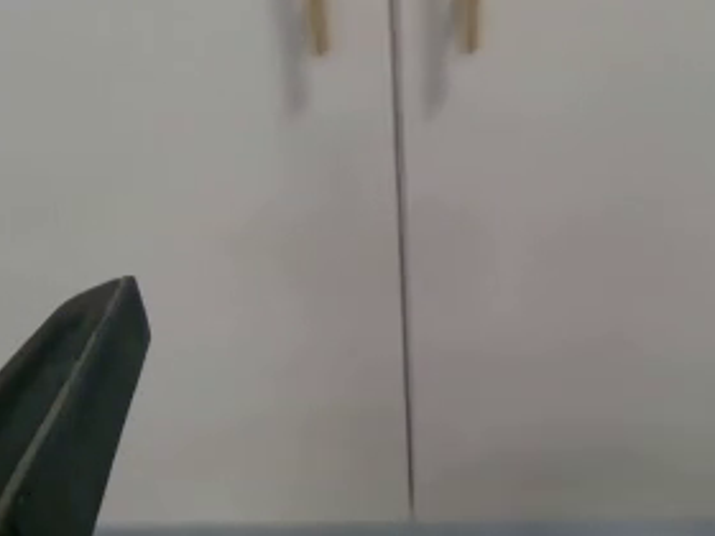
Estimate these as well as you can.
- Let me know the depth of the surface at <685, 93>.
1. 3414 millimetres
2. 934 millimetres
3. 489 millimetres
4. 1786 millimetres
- 3. 489 millimetres
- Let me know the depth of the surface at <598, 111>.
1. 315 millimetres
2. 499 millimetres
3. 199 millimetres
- 2. 499 millimetres
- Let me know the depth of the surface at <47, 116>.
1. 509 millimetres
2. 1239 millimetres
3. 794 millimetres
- 1. 509 millimetres
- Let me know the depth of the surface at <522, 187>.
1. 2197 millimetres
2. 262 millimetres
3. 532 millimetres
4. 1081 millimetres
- 3. 532 millimetres
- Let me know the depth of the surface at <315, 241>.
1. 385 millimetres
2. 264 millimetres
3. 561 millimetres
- 3. 561 millimetres
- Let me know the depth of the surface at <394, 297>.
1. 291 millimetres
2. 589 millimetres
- 2. 589 millimetres
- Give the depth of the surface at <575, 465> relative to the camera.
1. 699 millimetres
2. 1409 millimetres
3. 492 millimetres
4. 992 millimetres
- 1. 699 millimetres
